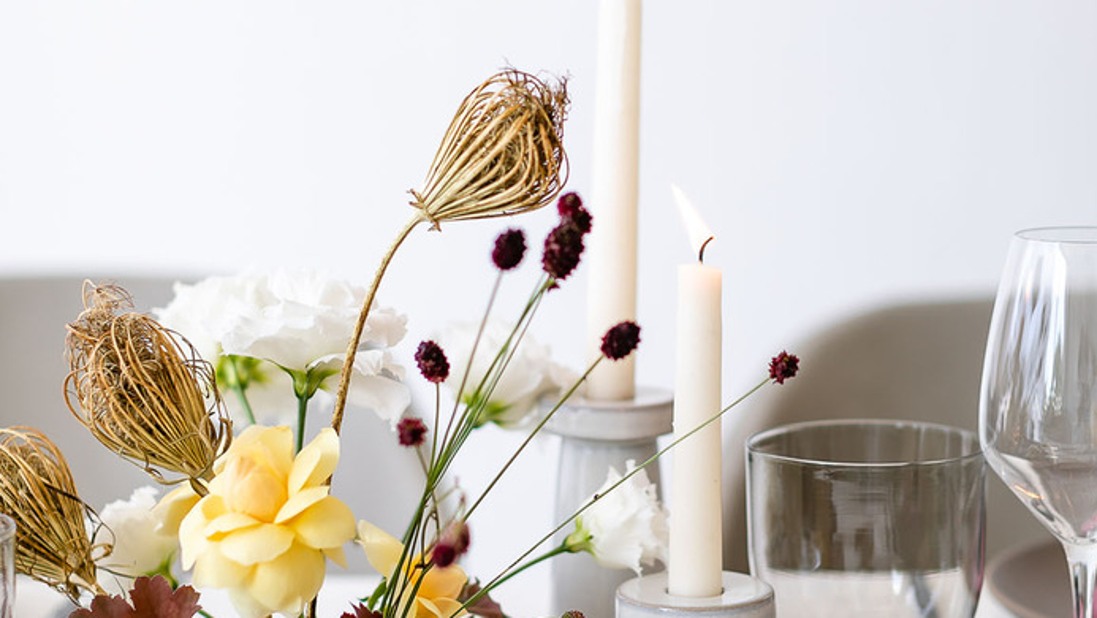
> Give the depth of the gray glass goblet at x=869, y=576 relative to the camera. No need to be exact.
approximately 105 cm
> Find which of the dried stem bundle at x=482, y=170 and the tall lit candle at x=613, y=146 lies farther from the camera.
the tall lit candle
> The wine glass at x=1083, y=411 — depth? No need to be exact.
approximately 100 cm
